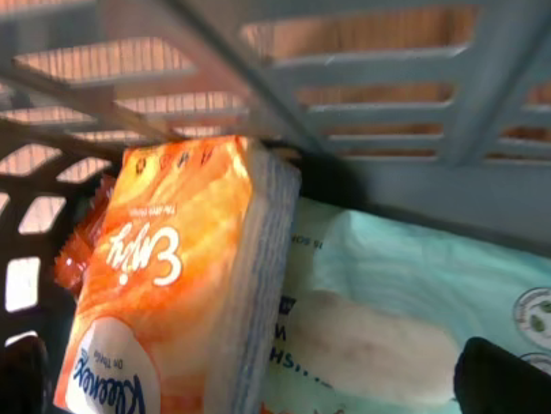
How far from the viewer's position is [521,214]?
149 millimetres

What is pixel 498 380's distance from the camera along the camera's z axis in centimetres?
8.2

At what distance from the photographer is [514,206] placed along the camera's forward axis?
0.150m

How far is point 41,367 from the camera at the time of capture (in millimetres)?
91

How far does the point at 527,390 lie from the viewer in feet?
0.245

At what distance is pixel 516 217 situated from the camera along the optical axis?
5.89 inches
